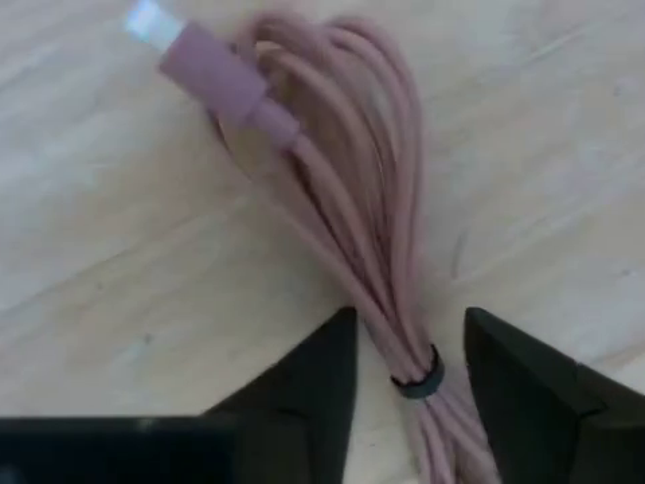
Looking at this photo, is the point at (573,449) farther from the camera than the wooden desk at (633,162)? no
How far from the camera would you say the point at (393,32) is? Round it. 7 cm
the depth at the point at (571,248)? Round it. 10 cm
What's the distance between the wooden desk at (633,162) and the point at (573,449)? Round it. 7 cm
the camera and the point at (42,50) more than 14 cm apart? no
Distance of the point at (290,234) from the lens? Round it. 8 cm
